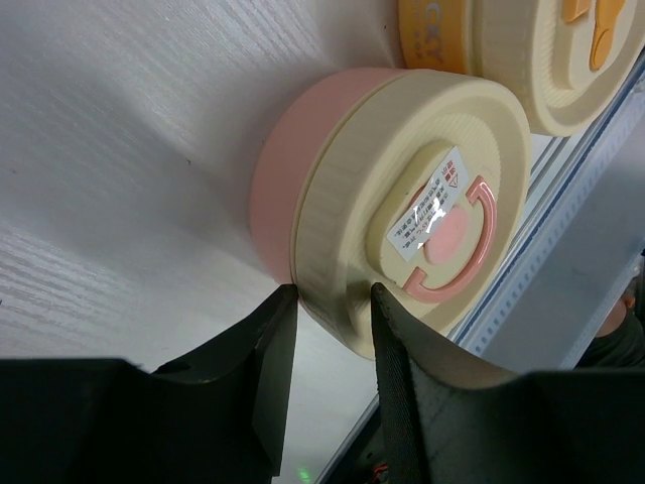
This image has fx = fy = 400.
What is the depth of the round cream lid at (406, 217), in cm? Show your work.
Physical span ≈ 10.2 cm
Endpoints: (344, 343), (476, 79)
Apparent span = √((476 − 344)² + (343 − 79)²) = 295 px
Distance = focal length × physical span ÷ apparent span = 400 × 10.2 ÷ 295 = 13.8 cm
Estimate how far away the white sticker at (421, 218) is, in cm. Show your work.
Physical span ≈ 4.0 cm
Endpoints: (397, 250), (463, 164)
Apparent span = √((463 − 397)² + (250 − 164)²) = 108 px
Distance = focal length × physical span ÷ apparent span = 400 × 4.0 ÷ 108 = 14.8 cm
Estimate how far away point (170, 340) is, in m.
0.171
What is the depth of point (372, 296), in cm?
13.0
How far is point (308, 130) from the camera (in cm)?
14.2
